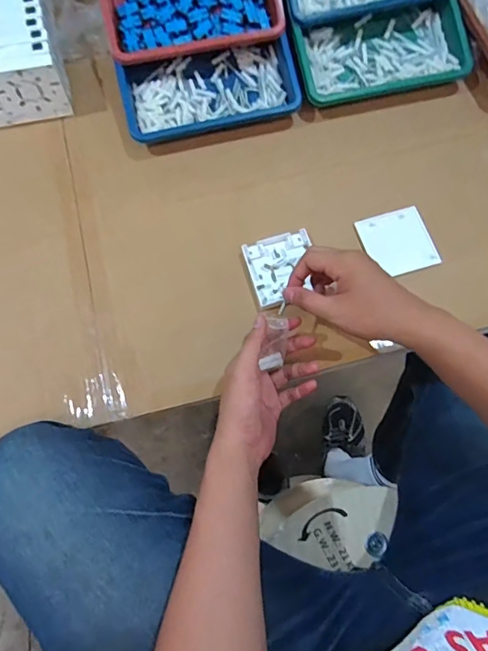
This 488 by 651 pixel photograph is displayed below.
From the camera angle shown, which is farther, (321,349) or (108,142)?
(108,142)

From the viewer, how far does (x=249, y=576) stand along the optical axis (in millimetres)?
368

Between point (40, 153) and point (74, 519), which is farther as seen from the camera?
point (40, 153)

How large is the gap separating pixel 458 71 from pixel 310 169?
26.1cm

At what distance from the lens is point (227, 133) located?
2.094ft

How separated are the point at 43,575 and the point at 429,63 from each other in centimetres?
77.3

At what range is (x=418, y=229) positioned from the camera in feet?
1.89

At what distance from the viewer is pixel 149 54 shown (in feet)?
1.97

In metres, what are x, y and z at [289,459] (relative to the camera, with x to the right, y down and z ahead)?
(0.116, 0.344, 1.150)

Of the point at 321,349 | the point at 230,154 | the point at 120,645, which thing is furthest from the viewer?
the point at 230,154

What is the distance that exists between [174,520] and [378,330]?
0.27m

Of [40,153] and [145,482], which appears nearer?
[145,482]

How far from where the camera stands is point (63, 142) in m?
0.63

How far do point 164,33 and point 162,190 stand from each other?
21.1 centimetres

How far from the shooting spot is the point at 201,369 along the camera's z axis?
572mm

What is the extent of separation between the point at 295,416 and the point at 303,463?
0.396ft

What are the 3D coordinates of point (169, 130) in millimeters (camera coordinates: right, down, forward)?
(-101, -266, 610)

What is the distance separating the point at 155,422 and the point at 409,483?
803 millimetres

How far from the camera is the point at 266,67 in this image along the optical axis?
2.077ft

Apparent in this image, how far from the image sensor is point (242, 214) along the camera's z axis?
615 mm

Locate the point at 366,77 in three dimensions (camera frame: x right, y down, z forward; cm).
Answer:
(17.3, -35.3, 63.6)

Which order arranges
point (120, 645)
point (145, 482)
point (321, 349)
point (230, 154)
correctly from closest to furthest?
point (120, 645) → point (145, 482) → point (321, 349) → point (230, 154)

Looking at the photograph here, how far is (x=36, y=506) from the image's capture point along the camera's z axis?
0.40m
